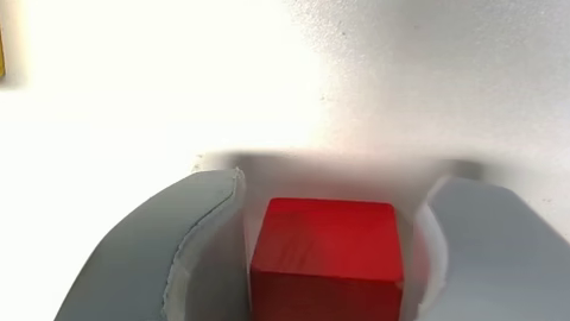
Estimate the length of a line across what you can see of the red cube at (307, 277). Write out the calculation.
True size ≈ 3.9 cm
Endpoints: (251, 277), (401, 277)
Size in the image = 401 − 251 = 150 px
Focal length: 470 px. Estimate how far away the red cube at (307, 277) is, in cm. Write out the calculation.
Distance = focal length × true size / size in the image = 470 × 3.9 / 150 = 12.2 cm
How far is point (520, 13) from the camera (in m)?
0.112
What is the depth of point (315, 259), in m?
0.126
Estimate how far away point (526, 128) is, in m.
0.126
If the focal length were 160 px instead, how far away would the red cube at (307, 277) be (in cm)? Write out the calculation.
Distance = focal length × true size / size in the image = 160 × 3.9 / 150 = 4.2 cm
